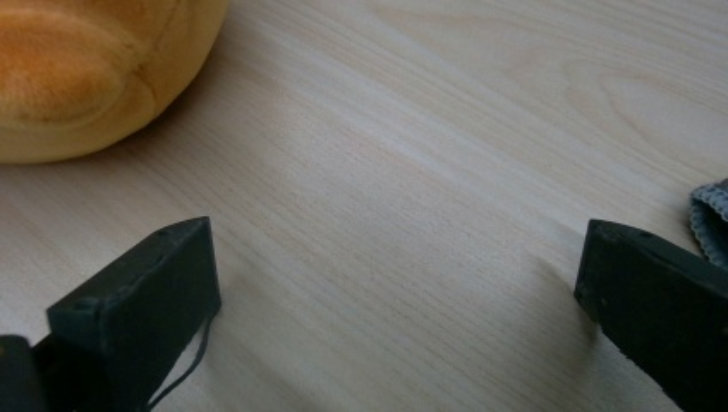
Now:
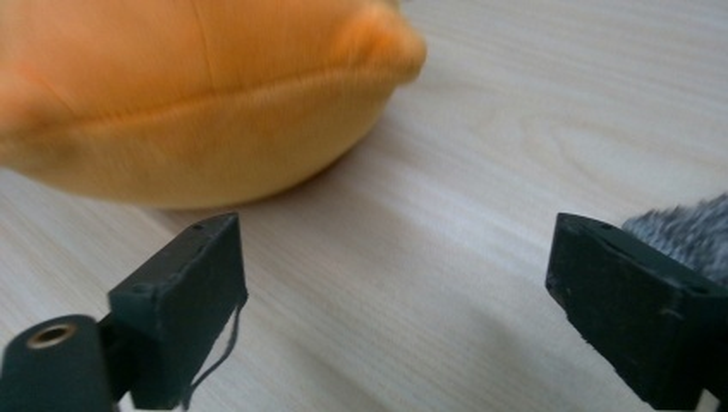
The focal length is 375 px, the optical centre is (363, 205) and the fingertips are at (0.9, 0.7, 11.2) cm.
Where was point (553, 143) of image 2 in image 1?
[601, 94]
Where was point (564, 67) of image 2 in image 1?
[613, 9]
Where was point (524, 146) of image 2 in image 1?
[567, 96]
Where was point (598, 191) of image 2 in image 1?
[654, 153]
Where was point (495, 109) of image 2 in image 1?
[534, 50]
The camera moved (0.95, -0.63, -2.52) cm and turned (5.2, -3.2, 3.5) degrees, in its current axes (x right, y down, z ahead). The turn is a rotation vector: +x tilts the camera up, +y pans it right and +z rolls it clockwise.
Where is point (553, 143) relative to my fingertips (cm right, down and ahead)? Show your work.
Match in image 1: (601, 94)
Lens distortion: small
Without the rotation = (601, 94) rotated by (-5.2, 3.2, -3.5) degrees = (619, 112)
Parallax in x = 619 − 553 = 66 px
Pixels from centre = 619 − 363 = 256 px
Depth = (focal length × move right − pixels from centre × move ahead) / parallax = (375 × 0.95 − 256 × (-2.52)) / 66 = (356.25 − (-645.12)) / 66 = 1001.37 / 66 = 15.2 cm
Right of the camera = (x − centre x) × depth / focal length = (553 − 363) × 15.2 / 375 = 7.7 cm
Down from the camera = (y − centre y) × depth / focal length = (143 − 205) × 15.2 / 375 = -2.5 cm
Offset = (right, down, depth) − fingertips = (7.7, -2.5, 15.2) − (0.9, 0.7, 11.2) = (6.8, -3.2, 4.0) cm
Is that point where the fingertips would close? no
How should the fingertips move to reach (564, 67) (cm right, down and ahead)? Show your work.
Match in image 1: (613, 9)
Lens distortion: small
Without the rotation = (613, 9) rotated by (-5.2, 3.2, -3.5) degrees = (621, 29)
Parallax in x = 621 − 564 = 57 px
Pixels from centre = 621 − 363 = 258 px
Depth = (focal length × move right − pixels from centre × move ahead) / parallax = (375 × 0.95 − 258 × (-2.52)) / 57 = (356.25 − (-650.16)) / 57 = 1006.41 / 57 = 17.7 cm
Right of the camera = (x − centre x) × depth / focal length = (564 − 363) × 17.7 / 375 = 9.5 cm
Down from the camera = (y − centre y) × depth / focal length = (67 − 205) × 17.7 / 375 = -6.5 cm
Offset = (right, down, depth) − fingertips = (9.5, -6.5, 17.7) − (0.9, 0.7, 11.2) = (8.6, -7.2, 6.5) cm
Is that point where the fingertips would close? no
